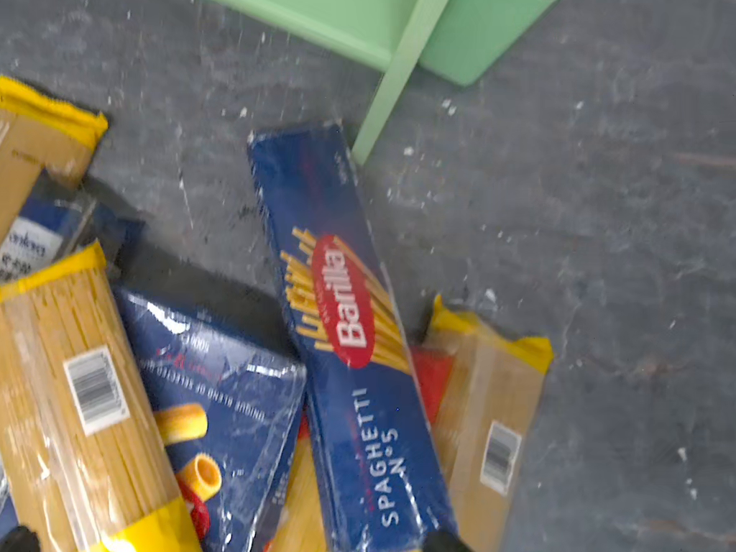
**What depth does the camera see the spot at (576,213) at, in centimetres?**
43.8 cm.

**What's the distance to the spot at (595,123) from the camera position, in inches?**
18.2 in.

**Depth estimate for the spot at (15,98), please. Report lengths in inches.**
12.6 in.

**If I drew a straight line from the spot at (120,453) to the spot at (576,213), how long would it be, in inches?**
14.8 in.

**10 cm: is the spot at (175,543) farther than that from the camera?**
Yep.

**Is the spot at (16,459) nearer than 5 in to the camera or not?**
Nope.

